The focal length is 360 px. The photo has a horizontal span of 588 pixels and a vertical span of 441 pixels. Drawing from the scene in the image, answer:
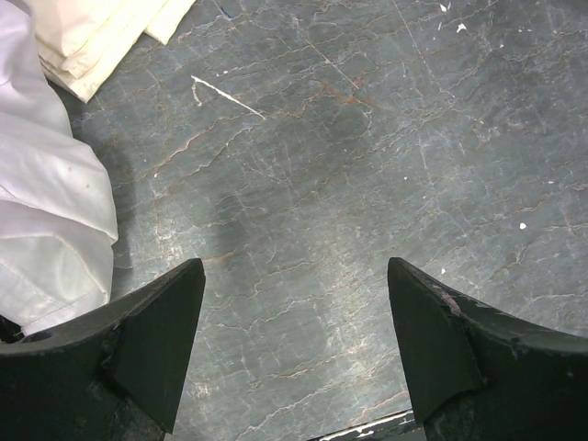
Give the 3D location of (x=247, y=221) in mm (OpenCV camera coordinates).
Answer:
(-44, 2, 306)

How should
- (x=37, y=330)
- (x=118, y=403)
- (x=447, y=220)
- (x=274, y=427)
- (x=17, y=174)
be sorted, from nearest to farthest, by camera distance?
(x=118, y=403), (x=17, y=174), (x=37, y=330), (x=274, y=427), (x=447, y=220)

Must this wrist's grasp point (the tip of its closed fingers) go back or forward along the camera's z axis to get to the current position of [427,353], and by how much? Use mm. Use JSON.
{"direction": "back", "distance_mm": 47}

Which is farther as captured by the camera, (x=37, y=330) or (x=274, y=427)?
(x=274, y=427)

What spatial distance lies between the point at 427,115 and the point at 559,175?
15.8cm

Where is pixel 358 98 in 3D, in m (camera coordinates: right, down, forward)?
(0.053, -0.109, 0.321)

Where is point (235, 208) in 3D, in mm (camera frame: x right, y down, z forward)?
(-54, -10, 304)

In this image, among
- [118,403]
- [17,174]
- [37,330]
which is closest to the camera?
[118,403]

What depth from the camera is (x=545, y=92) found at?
0.36 metres

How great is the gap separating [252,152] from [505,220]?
25.6cm

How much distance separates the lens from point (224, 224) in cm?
30.3

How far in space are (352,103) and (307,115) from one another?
0.141ft

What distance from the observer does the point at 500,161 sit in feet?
1.15

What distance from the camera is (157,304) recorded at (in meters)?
0.10

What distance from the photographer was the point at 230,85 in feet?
0.98

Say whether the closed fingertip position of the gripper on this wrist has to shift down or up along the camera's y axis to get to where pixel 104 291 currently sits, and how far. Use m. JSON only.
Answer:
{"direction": "down", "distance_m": 0.031}

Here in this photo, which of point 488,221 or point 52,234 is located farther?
point 488,221

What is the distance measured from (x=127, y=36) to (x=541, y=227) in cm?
41.6

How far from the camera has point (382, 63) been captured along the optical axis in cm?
32.4

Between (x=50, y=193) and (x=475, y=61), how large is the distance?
1.210ft

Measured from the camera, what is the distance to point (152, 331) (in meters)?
0.10

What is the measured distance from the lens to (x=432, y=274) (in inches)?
13.38

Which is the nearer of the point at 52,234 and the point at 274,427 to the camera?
the point at 52,234

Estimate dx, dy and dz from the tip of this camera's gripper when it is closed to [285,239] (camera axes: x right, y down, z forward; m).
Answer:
(-0.010, -0.002, 0.163)

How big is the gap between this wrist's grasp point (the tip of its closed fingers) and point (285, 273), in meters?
0.17

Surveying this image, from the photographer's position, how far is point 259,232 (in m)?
0.31

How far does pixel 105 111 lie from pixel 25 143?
90mm
